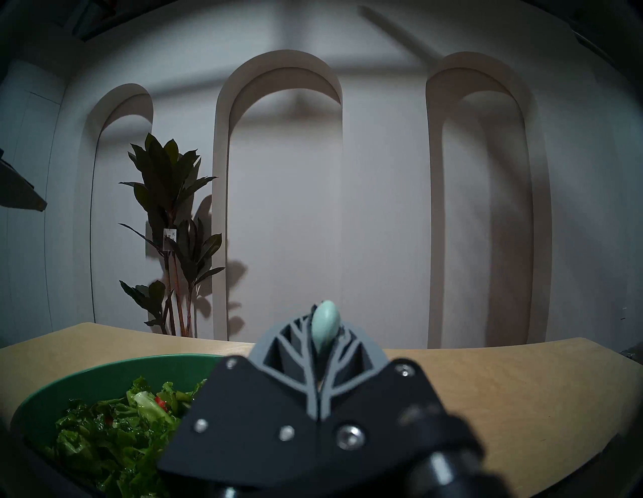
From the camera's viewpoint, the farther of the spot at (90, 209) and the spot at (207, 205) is the spot at (90, 209).
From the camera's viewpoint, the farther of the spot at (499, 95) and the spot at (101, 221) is the spot at (101, 221).
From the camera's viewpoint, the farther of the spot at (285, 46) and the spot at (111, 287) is the spot at (111, 287).
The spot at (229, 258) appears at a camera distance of 1.66 meters.
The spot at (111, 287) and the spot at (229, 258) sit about 1.09 meters from each other.
